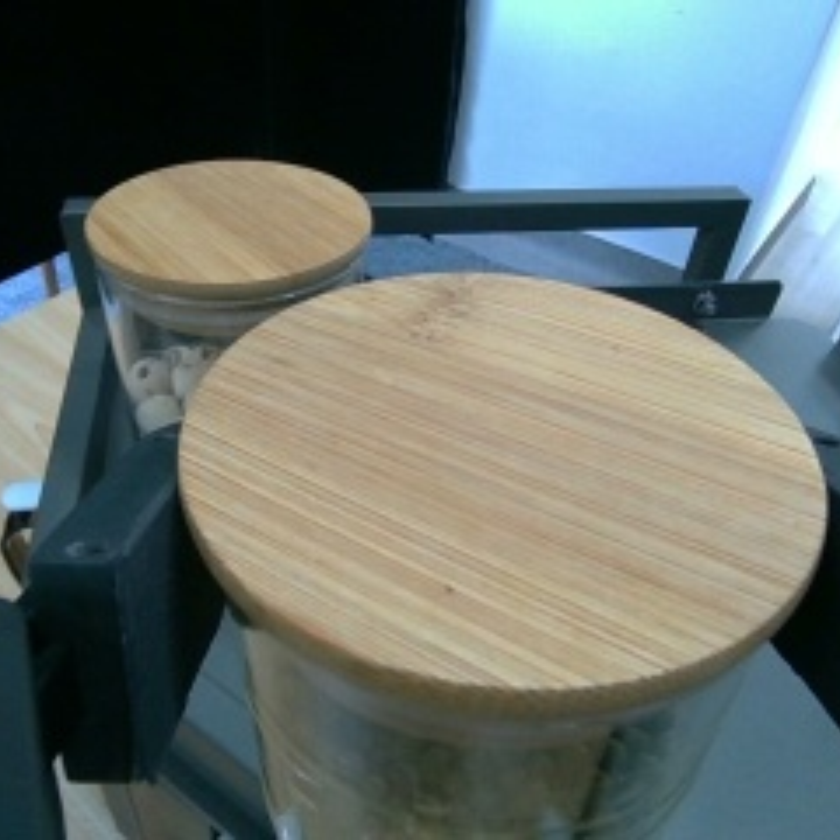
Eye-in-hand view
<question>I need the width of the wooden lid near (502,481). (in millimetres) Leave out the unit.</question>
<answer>54</answer>
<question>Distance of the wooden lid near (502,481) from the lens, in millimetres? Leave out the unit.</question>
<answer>64</answer>
